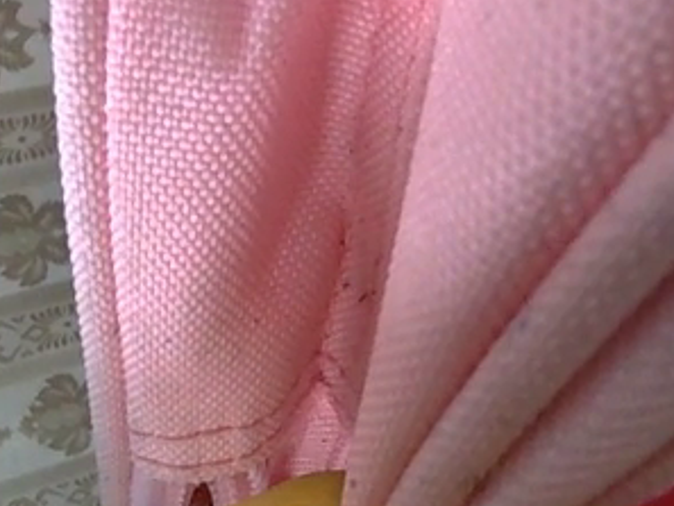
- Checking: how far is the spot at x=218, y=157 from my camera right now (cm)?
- 8.1 cm
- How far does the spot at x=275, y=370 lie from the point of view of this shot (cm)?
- 9.1 cm
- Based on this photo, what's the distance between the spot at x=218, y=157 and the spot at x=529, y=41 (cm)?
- 3.9 cm
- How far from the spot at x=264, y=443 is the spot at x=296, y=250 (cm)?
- 2.0 cm
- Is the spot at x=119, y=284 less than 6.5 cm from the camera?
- nope
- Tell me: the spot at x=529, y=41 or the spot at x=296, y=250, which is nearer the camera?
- the spot at x=529, y=41
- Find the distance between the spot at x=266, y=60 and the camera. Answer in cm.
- 8.0 cm
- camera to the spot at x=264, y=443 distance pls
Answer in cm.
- 9.3 cm
